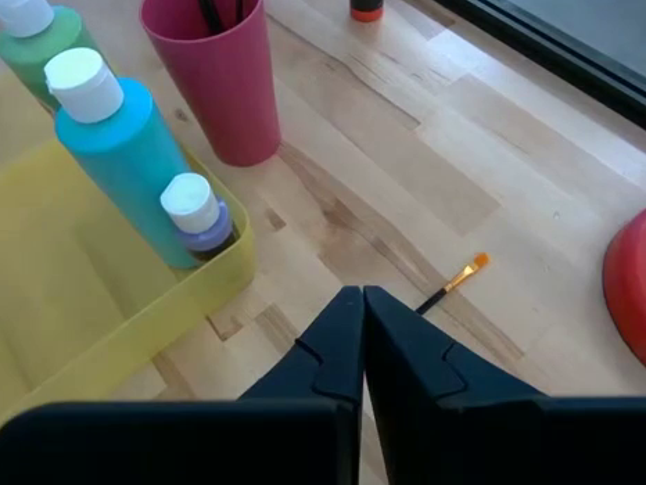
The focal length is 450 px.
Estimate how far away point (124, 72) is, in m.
0.437
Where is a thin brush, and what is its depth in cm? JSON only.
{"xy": [483, 258], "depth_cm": 31.5}
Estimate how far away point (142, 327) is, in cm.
25.5
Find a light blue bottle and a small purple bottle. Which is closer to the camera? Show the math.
Light blue bottle: at (112, 130), depth ≈ 21.0 cm
Small purple bottle: at (198, 214), depth ≈ 23.2 cm
Depths: 21.0 < 23.2
Closer to the camera: light blue bottle
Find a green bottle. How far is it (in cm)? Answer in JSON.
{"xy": [45, 29], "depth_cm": 24.6}
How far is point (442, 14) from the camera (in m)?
0.444
